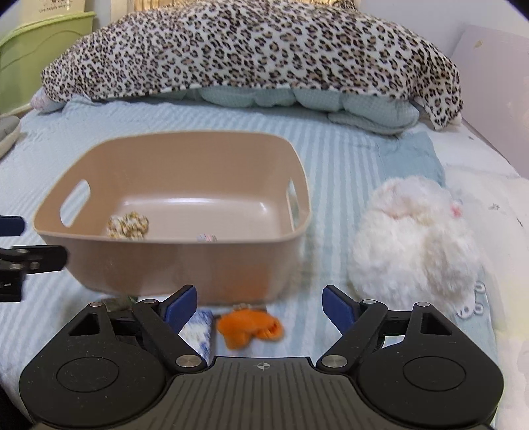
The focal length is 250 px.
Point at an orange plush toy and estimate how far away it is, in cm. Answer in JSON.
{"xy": [249, 329], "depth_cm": 22.7}
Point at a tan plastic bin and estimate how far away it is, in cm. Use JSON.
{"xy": [185, 264], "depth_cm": 19.6}
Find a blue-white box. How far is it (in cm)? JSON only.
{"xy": [200, 332], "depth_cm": 22.6}
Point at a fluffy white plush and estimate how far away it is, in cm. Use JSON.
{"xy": [417, 235], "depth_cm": 24.7}
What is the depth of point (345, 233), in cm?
35.6
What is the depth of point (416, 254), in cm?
23.3
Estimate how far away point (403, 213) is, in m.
0.283
